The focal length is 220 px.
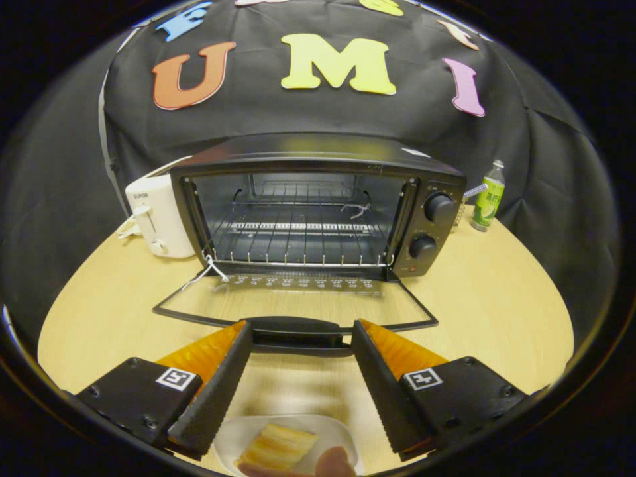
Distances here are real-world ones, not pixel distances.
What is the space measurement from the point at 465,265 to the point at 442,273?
0.062 m

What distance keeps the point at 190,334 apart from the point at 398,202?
0.982 ft

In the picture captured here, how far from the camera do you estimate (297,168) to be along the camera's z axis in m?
0.186

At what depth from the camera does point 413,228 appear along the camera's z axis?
0.729ft

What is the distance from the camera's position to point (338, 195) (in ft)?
1.406

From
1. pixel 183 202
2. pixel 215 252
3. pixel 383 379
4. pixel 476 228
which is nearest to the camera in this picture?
pixel 383 379

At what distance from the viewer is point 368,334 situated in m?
0.121

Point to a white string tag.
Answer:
[211, 264]

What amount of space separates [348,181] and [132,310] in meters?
0.460

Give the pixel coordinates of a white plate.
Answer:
[236,434]

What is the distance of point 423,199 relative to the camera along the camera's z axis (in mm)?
200

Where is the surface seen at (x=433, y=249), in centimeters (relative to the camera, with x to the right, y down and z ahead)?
(13.5, 1.3, 22.7)

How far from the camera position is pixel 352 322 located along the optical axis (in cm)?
23.4

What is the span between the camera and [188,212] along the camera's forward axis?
21.2 centimetres

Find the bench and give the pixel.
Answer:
(491, 298)

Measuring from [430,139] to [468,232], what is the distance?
0.369 m

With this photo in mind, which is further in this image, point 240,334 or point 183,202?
point 183,202

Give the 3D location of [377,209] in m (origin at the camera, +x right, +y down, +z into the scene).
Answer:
(0.087, -0.048, 0.303)

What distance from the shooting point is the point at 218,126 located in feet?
1.630

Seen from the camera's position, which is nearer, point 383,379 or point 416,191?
point 383,379
